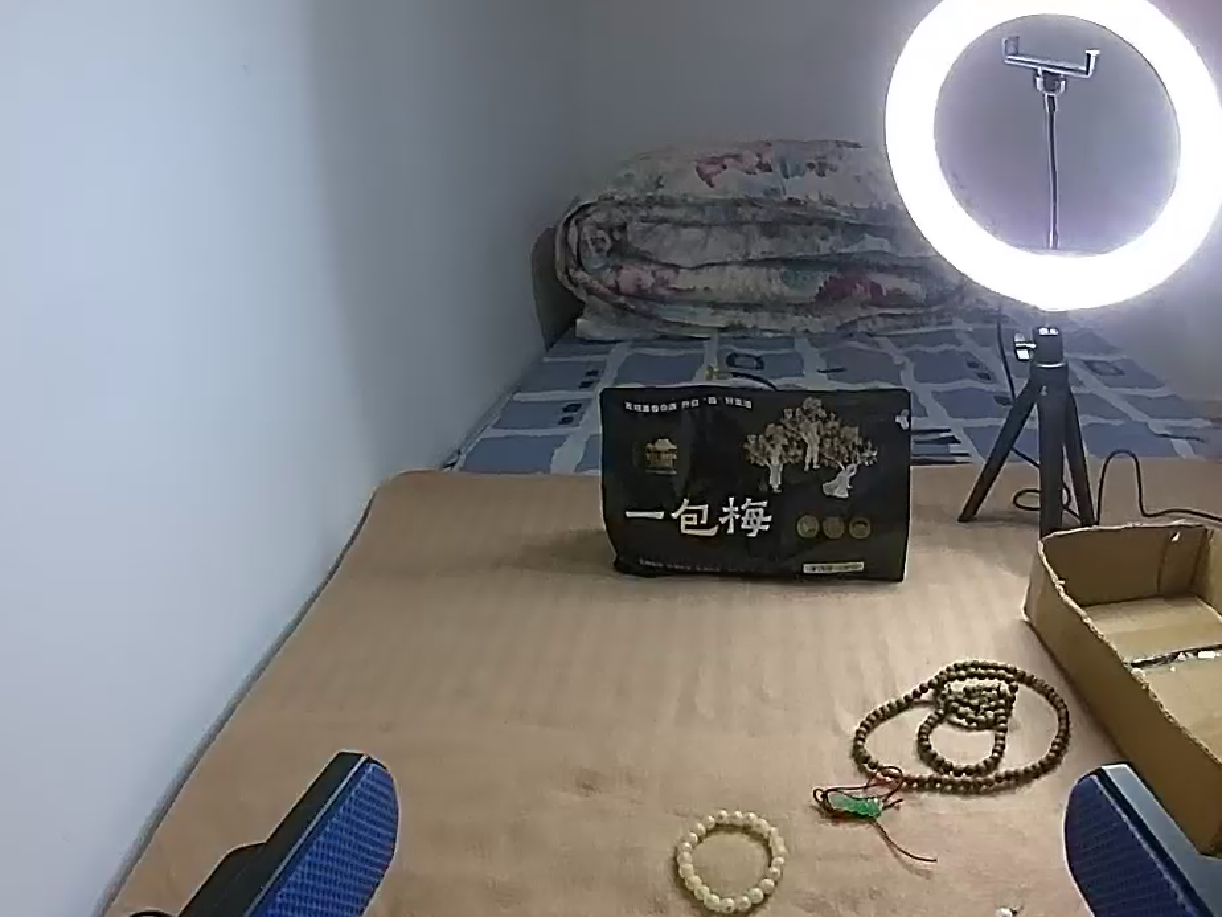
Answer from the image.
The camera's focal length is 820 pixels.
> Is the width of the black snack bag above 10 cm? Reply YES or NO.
YES
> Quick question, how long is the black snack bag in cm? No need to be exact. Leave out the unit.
23
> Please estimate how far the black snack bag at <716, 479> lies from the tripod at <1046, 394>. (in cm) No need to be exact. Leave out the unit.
27
